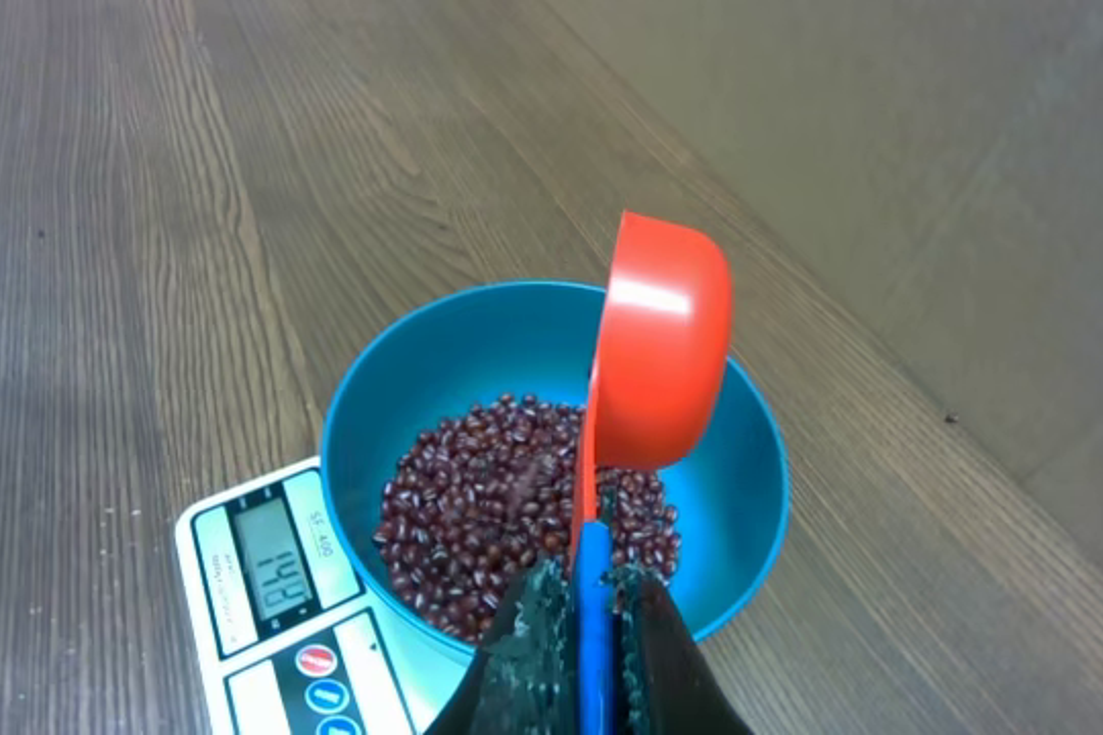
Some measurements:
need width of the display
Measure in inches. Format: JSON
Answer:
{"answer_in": 0.9}
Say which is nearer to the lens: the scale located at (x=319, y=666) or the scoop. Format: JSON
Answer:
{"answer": "scoop"}
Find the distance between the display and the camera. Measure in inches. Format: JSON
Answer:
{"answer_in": 10.8}
